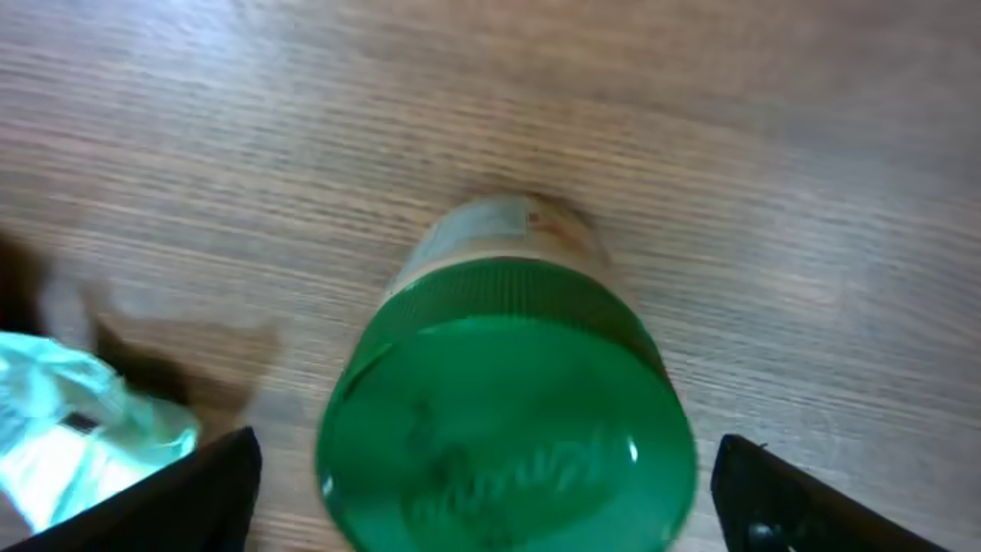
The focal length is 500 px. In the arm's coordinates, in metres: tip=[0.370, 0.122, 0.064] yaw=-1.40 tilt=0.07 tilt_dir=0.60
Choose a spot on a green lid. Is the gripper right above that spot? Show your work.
Green lid: pixel (506, 430)
Going straight down, the gripper lands at: (484, 457)
Error right in the picture ≈ 0.003 m
Error up in the picture ≈ 0.019 m
Picture right, in the arm's axes = (cos(yaw), sin(yaw)) = (cos(-1.40), sin(-1.40)) = (0.170, -0.985)
Picture up, in the arm's axes = (-sin(yaw), cos(yaw)) = (0.985, 0.170)
Move = error right · picture right + error up · picture up = 0.003 · (0.170, -0.985) + 0.019 · (0.985, 0.170) = (0.019, 0.000) m
New position = tip + move = (0.370, 0.122) + (0.019, 0.000) = (0.389, 0.122) m
Distance to move = √(0.019² + 0.000²) = 0.019 m
Lined up (within 0.02 m)? 0.019 < 0.02, so yes
